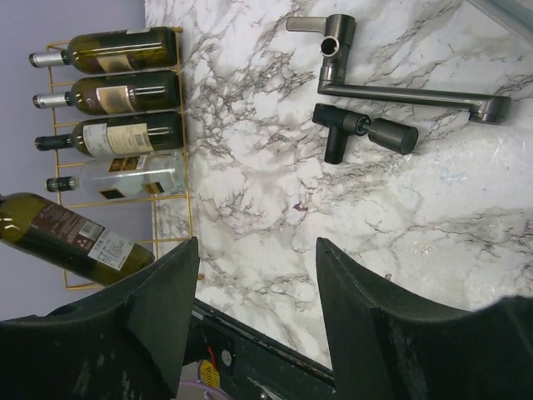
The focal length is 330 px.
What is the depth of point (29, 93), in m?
0.691
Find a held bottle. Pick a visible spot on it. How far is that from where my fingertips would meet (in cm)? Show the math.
Where the fingertips would meet: at (256, 245), depth: about 14.9 cm
Held bottle: at (67, 237), depth: about 41.4 cm
Ahead = object depth - fingertip depth = 41.4 - 14.9 = 26.5 cm
Right of the fingertips: about -25.2 cm
Down from the fingertips: about 2.6 cm
Total distance = sqrt(ahead^2 + right^2 + down^2) = sqrt(26.5^2 + (-25.2)^2 + 2.6^2) = 36.7 cm
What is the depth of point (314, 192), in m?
0.425
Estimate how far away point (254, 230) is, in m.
0.525
